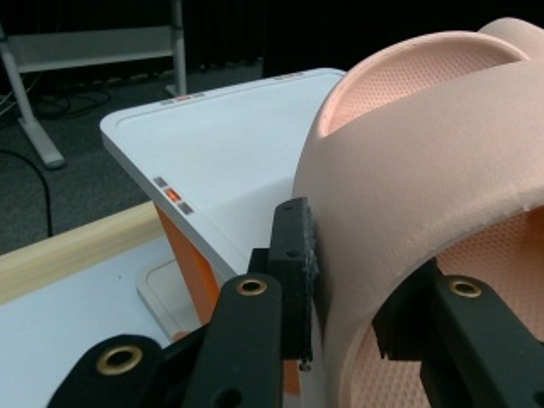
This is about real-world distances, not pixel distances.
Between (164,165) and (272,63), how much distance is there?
151.5 centimetres

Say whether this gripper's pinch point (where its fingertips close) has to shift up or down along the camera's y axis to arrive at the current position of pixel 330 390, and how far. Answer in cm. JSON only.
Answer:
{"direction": "down", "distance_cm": 3.2}

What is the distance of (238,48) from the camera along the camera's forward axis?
2575 mm

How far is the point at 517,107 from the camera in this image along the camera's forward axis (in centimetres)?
7.4

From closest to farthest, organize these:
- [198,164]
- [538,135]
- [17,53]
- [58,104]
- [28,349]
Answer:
[538,135]
[198,164]
[28,349]
[17,53]
[58,104]

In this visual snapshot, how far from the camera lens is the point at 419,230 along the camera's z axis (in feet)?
0.219

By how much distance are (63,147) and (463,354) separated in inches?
74.78

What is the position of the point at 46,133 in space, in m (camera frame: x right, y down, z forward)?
(-1.015, -0.320, 1.754)

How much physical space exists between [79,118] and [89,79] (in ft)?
1.219

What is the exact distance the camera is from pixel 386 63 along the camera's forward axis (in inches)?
6.35

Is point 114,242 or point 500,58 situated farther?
point 114,242

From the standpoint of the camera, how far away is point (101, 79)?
217.4 centimetres

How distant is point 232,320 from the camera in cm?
6.3

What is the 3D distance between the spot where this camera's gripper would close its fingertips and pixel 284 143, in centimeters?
14.7

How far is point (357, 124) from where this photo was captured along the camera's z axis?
10.3 centimetres

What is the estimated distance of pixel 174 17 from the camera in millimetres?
1840

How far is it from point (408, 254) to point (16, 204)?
1.623 metres

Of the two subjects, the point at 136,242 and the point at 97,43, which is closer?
the point at 136,242

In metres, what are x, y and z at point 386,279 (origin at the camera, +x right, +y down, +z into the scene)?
(0.022, 0.014, 0.069)

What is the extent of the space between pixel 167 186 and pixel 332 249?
139 millimetres

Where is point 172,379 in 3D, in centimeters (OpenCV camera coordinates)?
(-1.7, 3.1, 6.7)

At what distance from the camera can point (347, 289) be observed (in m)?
0.077

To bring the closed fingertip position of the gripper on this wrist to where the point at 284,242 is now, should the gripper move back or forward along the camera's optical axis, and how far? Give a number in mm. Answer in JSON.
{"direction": "back", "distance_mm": 28}

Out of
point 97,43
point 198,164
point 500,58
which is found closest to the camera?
point 500,58

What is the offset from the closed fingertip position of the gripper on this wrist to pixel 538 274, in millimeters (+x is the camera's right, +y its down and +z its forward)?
(102, 25, 45)
